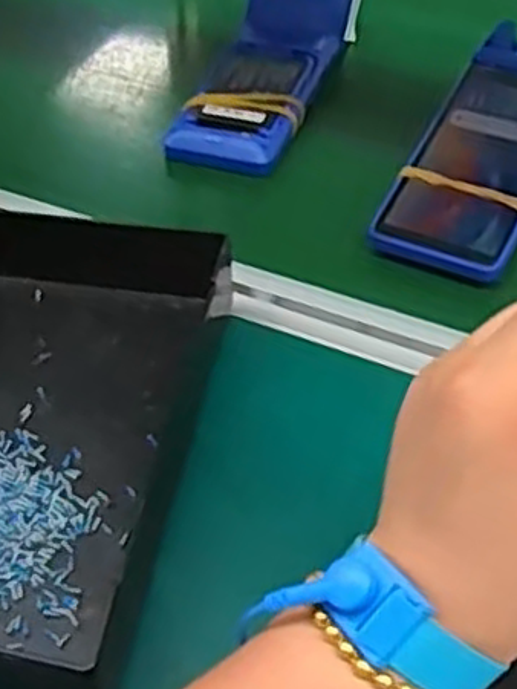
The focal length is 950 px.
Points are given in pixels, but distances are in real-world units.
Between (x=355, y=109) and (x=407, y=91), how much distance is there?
0.04m

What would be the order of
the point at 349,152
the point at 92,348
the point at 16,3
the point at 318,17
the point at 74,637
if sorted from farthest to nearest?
the point at 16,3 > the point at 349,152 > the point at 318,17 > the point at 92,348 > the point at 74,637

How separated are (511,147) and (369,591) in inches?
15.21

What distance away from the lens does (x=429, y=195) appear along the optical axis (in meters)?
0.59

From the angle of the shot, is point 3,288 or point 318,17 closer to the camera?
point 3,288

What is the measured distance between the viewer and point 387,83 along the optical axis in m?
0.80

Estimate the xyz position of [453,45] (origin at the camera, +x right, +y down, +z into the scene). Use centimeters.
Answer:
(15.5, -24.0, 79.2)

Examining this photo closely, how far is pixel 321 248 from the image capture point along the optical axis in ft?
2.75

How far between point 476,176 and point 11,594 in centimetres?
37.0

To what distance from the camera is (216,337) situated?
0.54 meters

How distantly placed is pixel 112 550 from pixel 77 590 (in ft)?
0.08

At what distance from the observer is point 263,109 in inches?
26.49

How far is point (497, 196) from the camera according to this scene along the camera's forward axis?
0.59m

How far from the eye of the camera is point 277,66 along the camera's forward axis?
0.71 m

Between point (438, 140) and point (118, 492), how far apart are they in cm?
31.5

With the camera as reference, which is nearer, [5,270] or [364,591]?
[364,591]

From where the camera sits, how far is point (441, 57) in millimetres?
796

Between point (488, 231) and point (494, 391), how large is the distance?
0.31m

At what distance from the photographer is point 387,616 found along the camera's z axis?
293 millimetres

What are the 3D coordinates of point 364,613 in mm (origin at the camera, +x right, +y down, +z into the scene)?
(32, 83, 298)

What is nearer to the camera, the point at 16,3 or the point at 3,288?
the point at 3,288

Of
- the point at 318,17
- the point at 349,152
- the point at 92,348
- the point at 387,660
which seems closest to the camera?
the point at 387,660

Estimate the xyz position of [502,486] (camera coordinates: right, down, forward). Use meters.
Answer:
(0.069, 0.041, 0.281)
